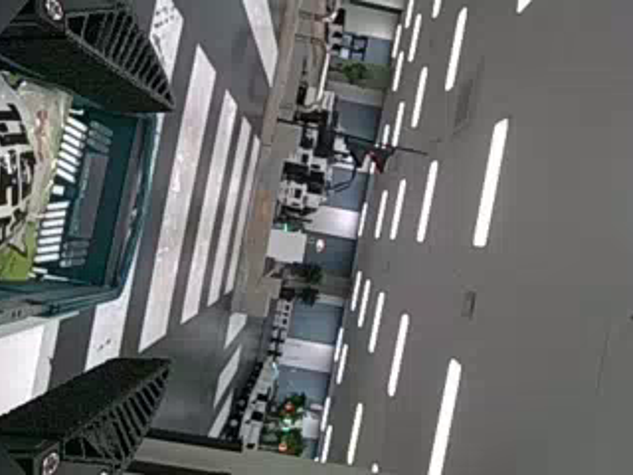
> What's the range from the camera to the spot at pixel <446, 72>? Report lengths in m.
~7.06 m
> Between the spot at pixel <372, 295> and the spot at pixel <351, 303>, which is at greater depth?
The spot at pixel <351, 303>
> Figure out whether the spot at pixel <242, 179> or the spot at pixel <238, 117> is nearer the camera.
The spot at pixel <238, 117>
> What distance separates the spot at pixel <18, 242> from the camera? Report lengths in m.
~0.37 m
> Could you tell me how far apart the spot at pixel <273, 111> and the spot at pixel <238, 117> really are? Report lengths in m.
~1.80 m
